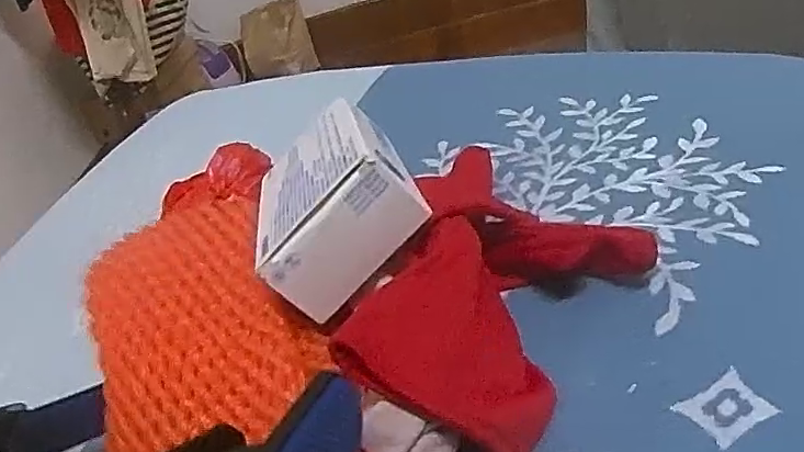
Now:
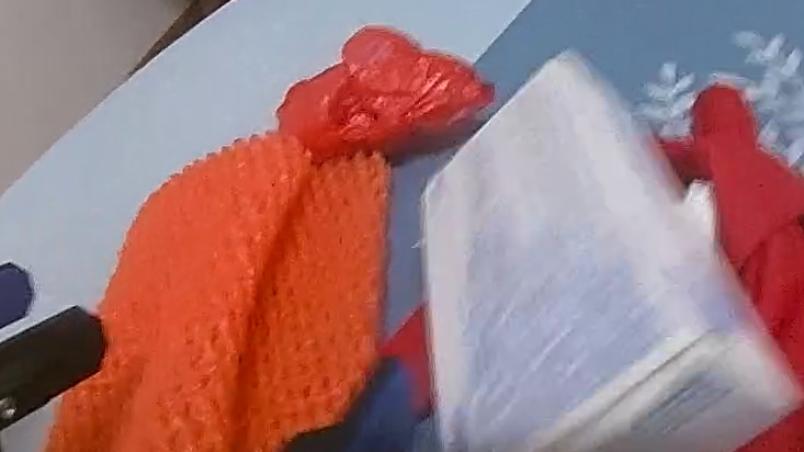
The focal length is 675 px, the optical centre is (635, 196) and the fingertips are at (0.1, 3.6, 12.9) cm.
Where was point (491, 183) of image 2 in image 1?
[260, 227]
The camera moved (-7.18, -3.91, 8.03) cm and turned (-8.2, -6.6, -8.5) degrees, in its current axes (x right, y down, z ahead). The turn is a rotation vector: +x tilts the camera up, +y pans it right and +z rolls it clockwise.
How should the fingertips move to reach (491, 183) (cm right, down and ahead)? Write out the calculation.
Same point in image 1: (260, 227)
Lens distortion: too large to triangulate
Estimated depth ≈ 15.4 cm
Right of the camera = (x - centre x) * depth / focal length = (491 - 635) * 15.4 / 675 = -3.3 cm
Down from the camera = (y - centre y) * depth / focal length = (183 - 196) * 15.4 / 675 = -0.3 cm
Offset = (right, down, depth) - fingertips = (-3.3, -0.3, 15.4) - (0.1, 3.6, 12.9) = (-3.4, -3.9, 2.5) cm
Is that point where the fingertips would close? no
